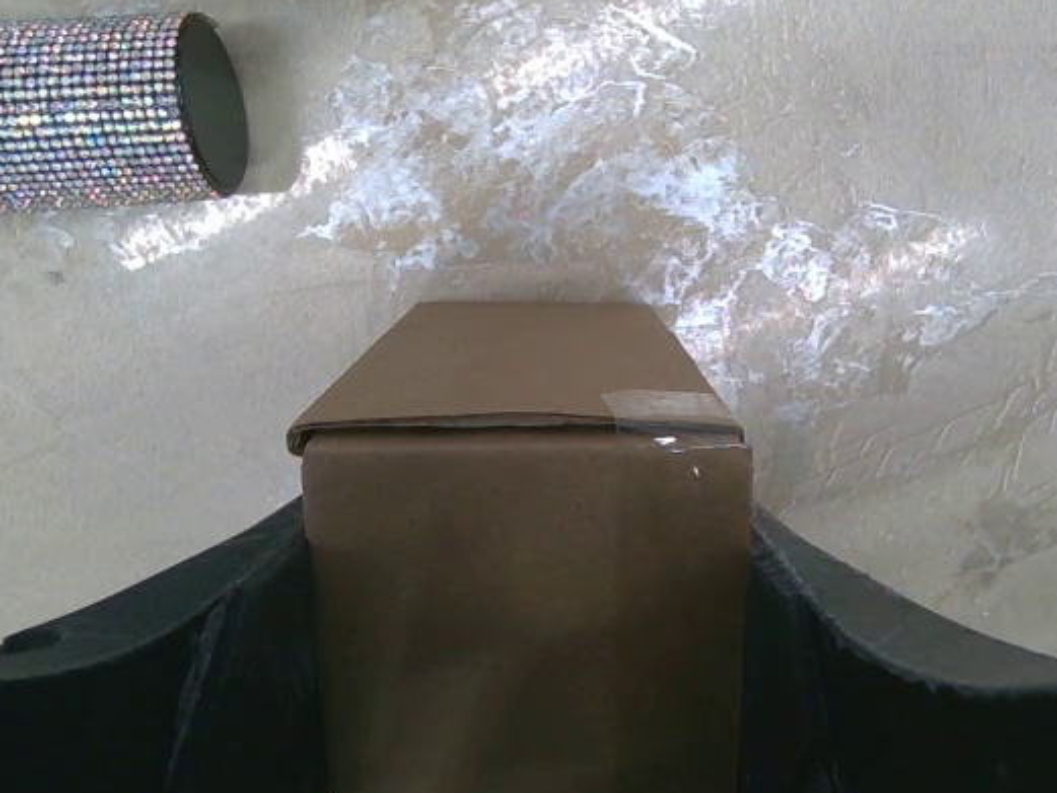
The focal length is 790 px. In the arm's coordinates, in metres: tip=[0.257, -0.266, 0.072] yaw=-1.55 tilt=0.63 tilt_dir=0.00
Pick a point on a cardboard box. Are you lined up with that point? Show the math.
Cardboard box: pixel (530, 473)
Going straight down, the gripper lands at: (537, 489)
Offset right in the image ≈ 0.000 m
Offset up in the image ≈ 0.019 m
Image right, in the arm's axes = (cos(yaw), sin(yaw)) = (cos(-1.55), sin(-1.55)) = (0.021, -1.000)
Image up, in the arm's axes = (-sin(yaw), cos(yaw)) = (1.000, 0.021)
Move = offset right · image right + offset up · image up = 0.000 · (0.021, -1.000) + 0.019 · (1.000, 0.021) = (0.019, 0.000) m
Target = tip + move = (0.257, -0.266) + (0.019, 0.000) = (0.276, -0.266) m
Distance to move = √(0.019² + 0.000²) = 0.019 m
Lined up (within 0.02 m)? 0.019 < 0.02, so yes
